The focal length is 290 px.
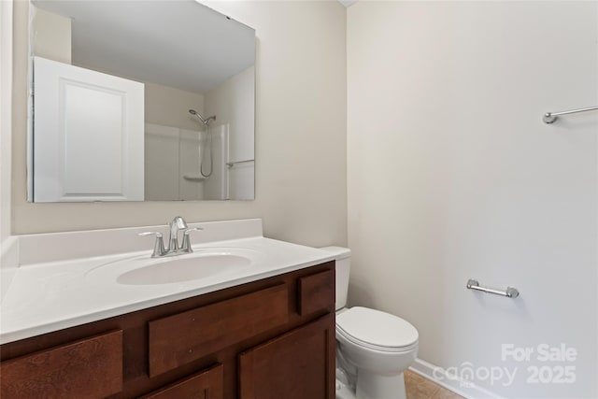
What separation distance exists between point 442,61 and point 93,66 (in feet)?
5.36

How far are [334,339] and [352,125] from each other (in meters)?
1.40

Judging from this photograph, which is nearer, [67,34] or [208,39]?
[67,34]

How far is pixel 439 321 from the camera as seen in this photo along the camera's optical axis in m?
1.59

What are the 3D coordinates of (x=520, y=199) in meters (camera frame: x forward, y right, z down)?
(1.31, 1.01, 0.00)

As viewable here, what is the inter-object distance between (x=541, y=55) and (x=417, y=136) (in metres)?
0.61

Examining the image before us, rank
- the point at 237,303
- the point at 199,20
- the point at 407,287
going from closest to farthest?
the point at 237,303
the point at 199,20
the point at 407,287

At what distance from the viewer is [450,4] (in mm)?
1514

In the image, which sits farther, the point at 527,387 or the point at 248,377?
the point at 527,387

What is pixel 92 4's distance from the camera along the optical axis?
1070 mm

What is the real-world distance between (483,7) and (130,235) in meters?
1.92

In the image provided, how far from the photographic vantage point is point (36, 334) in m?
0.52

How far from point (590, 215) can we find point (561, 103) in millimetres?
479

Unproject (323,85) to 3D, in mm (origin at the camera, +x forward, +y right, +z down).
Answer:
(1856, 160, -738)

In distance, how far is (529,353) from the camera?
1316mm

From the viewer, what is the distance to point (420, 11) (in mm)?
1634

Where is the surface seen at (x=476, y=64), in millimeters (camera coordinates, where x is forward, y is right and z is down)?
(1432, 889, -672)

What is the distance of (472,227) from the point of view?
4.80ft

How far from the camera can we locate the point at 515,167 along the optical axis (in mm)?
1326

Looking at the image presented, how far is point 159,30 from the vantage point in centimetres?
124

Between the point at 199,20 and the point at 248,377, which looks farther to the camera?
the point at 199,20

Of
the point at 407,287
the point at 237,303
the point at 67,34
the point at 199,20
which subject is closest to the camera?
the point at 237,303

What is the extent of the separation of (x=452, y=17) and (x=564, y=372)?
176cm
